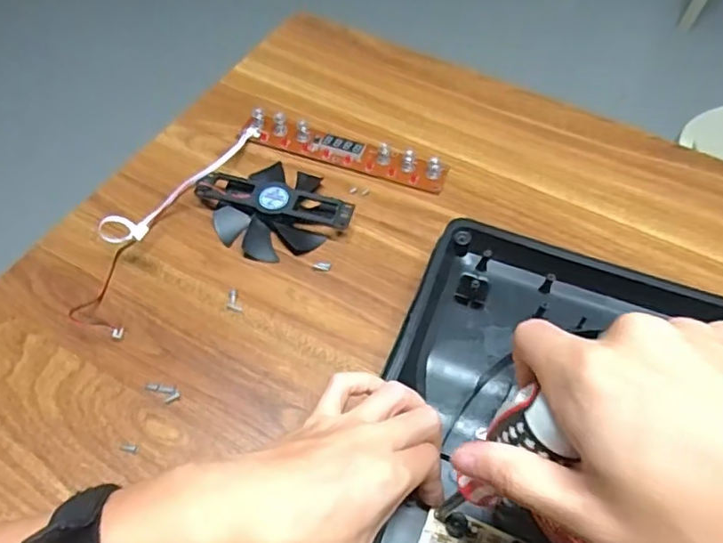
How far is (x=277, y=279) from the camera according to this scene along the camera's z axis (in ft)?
1.632

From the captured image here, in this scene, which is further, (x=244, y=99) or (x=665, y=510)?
(x=244, y=99)

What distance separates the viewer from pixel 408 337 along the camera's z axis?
1.356 ft

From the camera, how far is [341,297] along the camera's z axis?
0.490 meters

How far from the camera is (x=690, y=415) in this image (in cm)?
17.9

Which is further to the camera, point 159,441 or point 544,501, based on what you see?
point 159,441

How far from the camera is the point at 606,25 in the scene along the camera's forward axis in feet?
8.096

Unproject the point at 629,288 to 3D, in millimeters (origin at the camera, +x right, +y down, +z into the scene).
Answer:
(209, 14, 468)

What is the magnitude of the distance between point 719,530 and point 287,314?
35.1cm

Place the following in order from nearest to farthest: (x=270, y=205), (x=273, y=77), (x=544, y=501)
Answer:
(x=544, y=501), (x=270, y=205), (x=273, y=77)

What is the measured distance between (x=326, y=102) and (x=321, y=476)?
0.441 meters

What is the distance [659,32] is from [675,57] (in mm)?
123

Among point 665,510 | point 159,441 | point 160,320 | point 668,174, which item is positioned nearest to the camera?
point 665,510

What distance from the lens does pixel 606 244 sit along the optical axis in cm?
53.5

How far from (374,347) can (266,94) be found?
0.327m

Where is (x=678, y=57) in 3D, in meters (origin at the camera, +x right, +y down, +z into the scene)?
(1.288, -0.868, 2.431)

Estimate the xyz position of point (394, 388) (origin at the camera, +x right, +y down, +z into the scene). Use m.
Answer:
(0.020, 0.071, 0.364)

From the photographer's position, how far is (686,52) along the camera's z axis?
2.413 m

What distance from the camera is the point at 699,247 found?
0.537 m

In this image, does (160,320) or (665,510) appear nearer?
(665,510)

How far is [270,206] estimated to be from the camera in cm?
52.0

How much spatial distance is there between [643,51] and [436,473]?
2.571 metres

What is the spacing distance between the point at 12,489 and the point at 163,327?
0.480 feet
